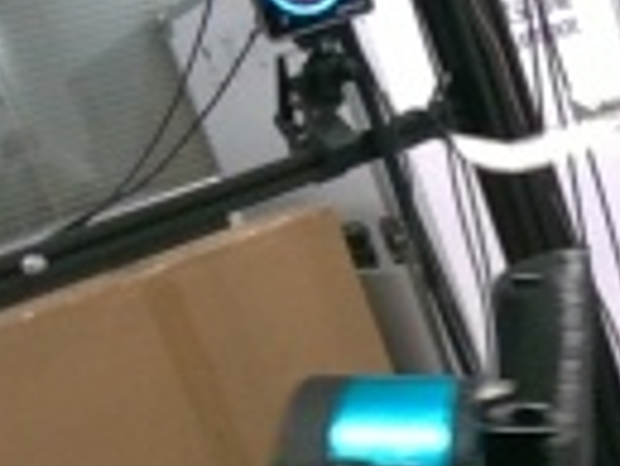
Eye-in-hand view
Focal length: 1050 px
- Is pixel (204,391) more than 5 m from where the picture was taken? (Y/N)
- N
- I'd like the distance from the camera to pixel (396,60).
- 1.48 m
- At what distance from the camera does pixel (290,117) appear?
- 1.40 m
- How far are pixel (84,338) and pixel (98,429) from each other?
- 0.16 m
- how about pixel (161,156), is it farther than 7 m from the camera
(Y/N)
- N
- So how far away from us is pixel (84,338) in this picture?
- 1.94 m
